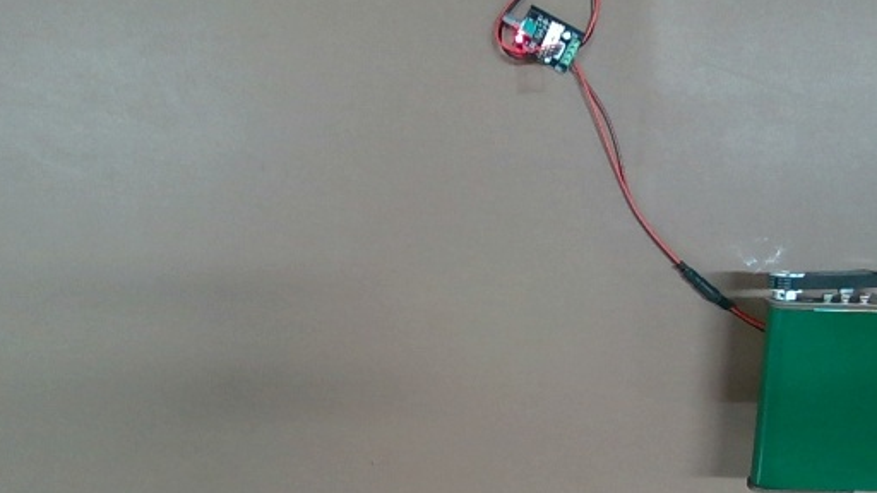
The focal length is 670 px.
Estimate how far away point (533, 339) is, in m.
0.58
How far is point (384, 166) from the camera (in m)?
0.56
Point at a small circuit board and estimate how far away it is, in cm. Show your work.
Location: (552, 41)
Endpoints: (520, 25), (574, 55)
Size in pixels = √((574 - 520)² + (55 - 25)²) = 62 px
Actual size ≈ 4.9 cm
Depth = focal length · actual size / size in pixels = 670 · 4.9 / 62 = 53.0 cm
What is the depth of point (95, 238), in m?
0.57
